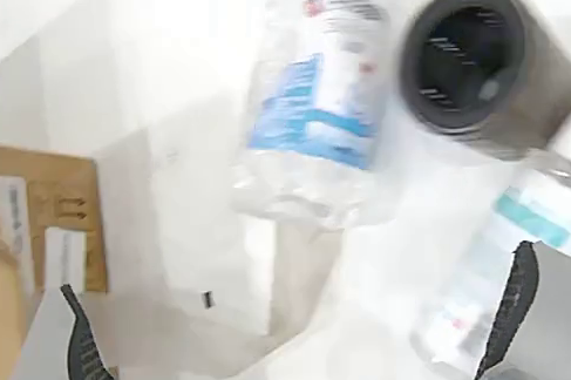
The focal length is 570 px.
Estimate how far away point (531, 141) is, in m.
0.222
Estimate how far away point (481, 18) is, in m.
0.194
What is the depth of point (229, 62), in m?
0.351
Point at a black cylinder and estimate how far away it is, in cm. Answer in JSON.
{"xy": [517, 94], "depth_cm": 18.6}
